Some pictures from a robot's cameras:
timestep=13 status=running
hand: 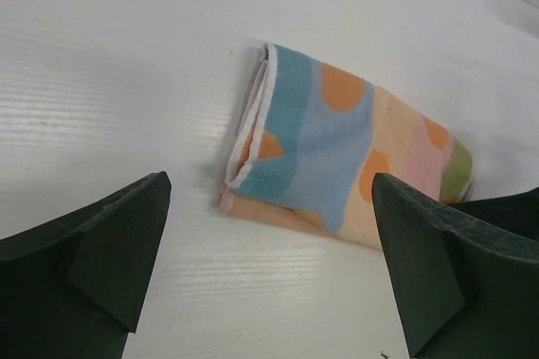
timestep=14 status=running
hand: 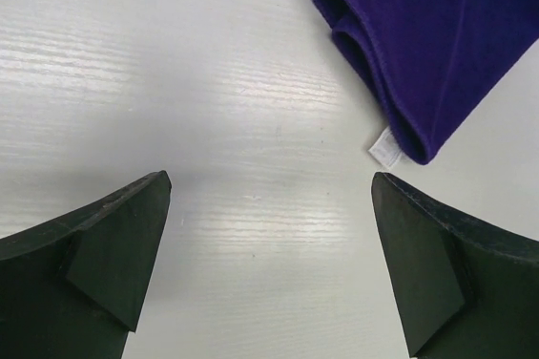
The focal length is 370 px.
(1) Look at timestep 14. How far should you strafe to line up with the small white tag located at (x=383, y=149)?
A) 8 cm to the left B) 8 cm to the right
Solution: B) 8 cm to the right
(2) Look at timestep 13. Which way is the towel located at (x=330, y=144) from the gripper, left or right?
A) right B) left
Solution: A) right
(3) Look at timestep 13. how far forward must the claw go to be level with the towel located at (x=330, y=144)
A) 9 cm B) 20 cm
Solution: A) 9 cm
